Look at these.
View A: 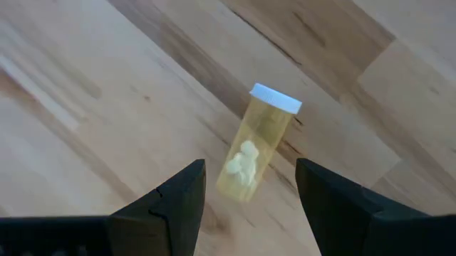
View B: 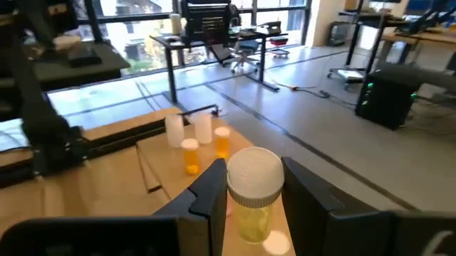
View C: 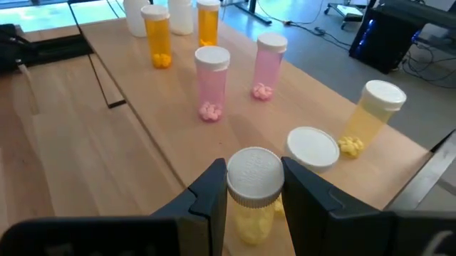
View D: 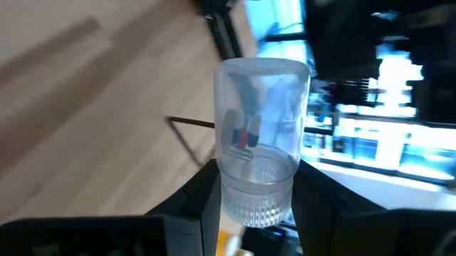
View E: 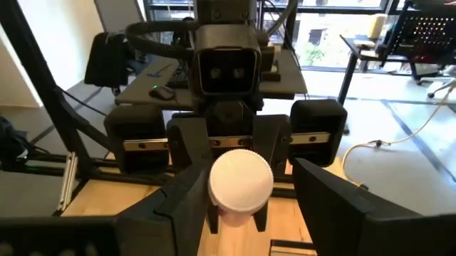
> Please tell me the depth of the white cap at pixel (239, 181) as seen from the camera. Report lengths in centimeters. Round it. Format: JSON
{"answer_cm": 9}
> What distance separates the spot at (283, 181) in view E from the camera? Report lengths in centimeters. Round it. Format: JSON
{"answer_cm": 67}
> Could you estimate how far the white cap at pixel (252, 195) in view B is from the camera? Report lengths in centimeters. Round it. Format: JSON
{"answer_cm": 9}
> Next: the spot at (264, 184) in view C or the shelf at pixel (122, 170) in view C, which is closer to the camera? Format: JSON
{"answer": "spot at (264, 184) in view C"}
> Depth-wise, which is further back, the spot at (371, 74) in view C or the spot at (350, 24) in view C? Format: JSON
{"answer": "spot at (350, 24) in view C"}
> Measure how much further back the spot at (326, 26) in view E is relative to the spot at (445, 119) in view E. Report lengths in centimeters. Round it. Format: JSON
{"answer_cm": 76}
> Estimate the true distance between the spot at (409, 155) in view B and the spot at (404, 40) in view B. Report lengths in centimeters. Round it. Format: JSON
{"answer_cm": 123}
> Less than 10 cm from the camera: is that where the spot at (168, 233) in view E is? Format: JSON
{"answer": true}
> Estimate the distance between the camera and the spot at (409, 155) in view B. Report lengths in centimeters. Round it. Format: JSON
{"answer_cm": 207}
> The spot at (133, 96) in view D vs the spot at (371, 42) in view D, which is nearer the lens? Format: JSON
{"answer": "spot at (371, 42) in view D"}
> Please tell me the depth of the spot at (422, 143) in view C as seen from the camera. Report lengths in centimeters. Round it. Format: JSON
{"answer_cm": 169}
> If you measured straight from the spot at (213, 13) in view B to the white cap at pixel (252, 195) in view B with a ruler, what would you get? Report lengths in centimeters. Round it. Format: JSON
{"answer_cm": 249}
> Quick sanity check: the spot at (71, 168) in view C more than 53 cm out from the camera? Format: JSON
{"answer": false}
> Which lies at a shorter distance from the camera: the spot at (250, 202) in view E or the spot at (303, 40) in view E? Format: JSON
{"answer": "spot at (250, 202) in view E"}
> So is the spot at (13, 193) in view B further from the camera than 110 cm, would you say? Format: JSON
{"answer": false}
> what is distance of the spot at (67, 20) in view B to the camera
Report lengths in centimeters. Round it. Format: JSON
{"answer_cm": 31}
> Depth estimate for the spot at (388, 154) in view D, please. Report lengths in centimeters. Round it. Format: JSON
{"answer_cm": 397}
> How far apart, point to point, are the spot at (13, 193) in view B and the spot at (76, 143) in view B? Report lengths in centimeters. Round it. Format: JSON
{"answer_cm": 17}
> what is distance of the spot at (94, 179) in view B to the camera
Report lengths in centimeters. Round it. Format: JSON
{"answer_cm": 59}
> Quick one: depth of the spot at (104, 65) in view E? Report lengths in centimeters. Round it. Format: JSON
{"answer_cm": 208}
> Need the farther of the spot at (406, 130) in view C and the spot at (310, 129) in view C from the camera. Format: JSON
{"answer": "spot at (406, 130) in view C"}
